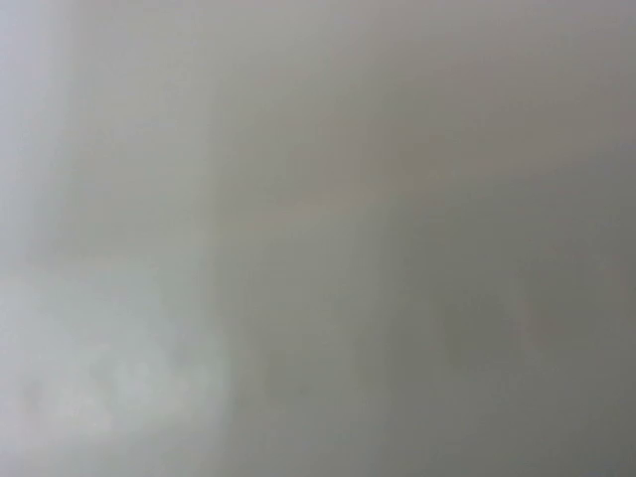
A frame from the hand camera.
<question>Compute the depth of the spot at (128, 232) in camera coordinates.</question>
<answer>5.1cm.</answer>
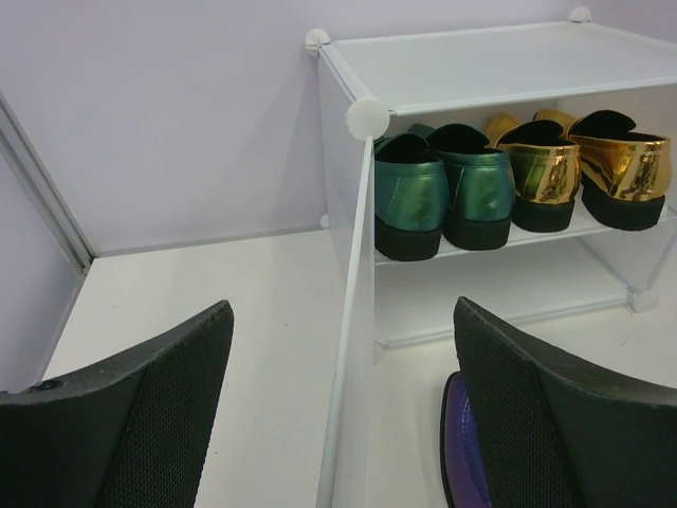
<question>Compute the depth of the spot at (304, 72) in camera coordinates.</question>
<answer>60.3cm.</answer>
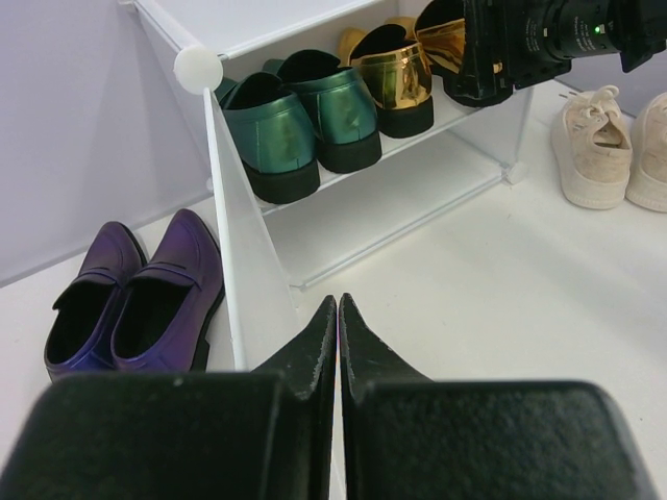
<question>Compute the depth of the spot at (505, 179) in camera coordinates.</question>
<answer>64.4cm.</answer>
